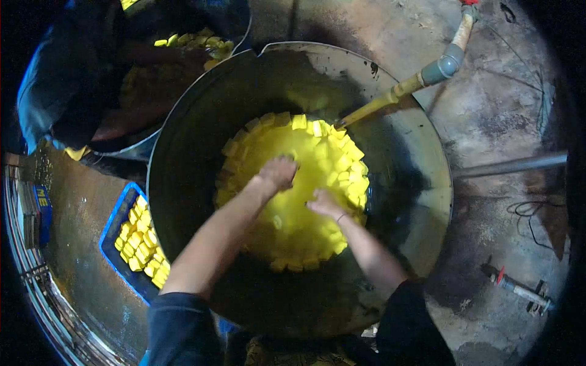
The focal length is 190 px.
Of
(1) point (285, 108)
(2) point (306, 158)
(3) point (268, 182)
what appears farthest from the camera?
(2) point (306, 158)

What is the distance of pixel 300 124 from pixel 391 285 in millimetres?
550

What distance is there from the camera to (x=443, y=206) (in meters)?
0.356

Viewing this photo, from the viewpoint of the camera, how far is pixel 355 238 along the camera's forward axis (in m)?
0.382

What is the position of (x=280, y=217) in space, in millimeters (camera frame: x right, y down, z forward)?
(-40, 109, 632)

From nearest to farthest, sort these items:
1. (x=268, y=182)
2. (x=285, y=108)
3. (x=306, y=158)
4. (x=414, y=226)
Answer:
(x=268, y=182) → (x=414, y=226) → (x=285, y=108) → (x=306, y=158)

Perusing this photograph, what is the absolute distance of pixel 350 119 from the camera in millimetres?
514

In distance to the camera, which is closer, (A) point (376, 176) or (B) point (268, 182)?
(B) point (268, 182)

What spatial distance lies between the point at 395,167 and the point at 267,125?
17.40 inches

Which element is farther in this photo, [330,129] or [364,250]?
[330,129]

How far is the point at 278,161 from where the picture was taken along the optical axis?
0.428m

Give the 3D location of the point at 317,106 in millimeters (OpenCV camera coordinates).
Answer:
(94, -291, 656)

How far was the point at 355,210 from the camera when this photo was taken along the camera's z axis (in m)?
0.664

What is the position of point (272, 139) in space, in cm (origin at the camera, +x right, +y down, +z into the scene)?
(-6.9, -15.9, 65.1)

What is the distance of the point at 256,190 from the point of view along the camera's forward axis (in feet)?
1.071

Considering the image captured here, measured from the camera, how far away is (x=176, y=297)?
0.159 meters

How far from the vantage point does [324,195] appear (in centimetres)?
51.4

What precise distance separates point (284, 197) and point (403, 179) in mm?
401

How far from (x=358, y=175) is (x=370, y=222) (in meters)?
0.182

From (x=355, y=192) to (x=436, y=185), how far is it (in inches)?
12.13

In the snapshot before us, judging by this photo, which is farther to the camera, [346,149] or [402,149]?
[346,149]

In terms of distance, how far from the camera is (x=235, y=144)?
573 millimetres

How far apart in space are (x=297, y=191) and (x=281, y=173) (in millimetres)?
289
